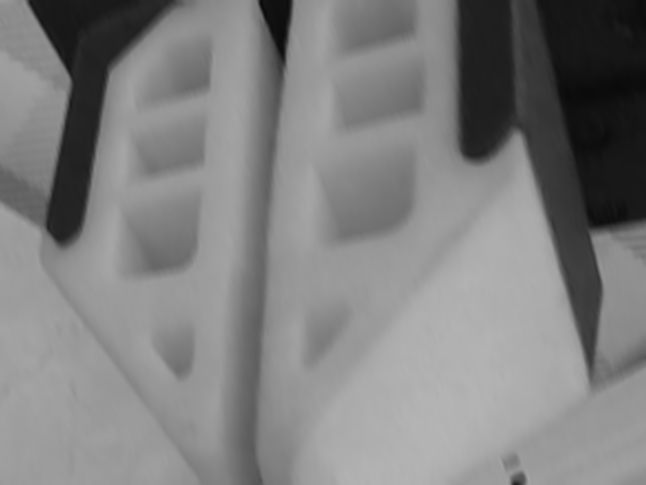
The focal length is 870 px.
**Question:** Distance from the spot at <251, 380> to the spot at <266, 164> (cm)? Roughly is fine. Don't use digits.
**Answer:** Three centimetres

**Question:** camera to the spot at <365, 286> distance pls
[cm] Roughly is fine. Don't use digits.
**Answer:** Eight centimetres

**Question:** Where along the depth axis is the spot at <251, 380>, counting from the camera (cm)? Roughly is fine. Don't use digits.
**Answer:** Eight centimetres

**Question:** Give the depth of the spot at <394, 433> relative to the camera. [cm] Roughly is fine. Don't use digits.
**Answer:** Eight centimetres

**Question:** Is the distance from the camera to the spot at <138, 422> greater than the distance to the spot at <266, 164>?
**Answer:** Yes

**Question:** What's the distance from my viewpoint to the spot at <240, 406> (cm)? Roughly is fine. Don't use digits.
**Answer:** Eight centimetres

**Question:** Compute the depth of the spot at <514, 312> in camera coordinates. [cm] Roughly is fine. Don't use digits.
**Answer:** Eight centimetres

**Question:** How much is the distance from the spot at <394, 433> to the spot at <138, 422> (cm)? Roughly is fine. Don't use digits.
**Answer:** Fifty-four centimetres

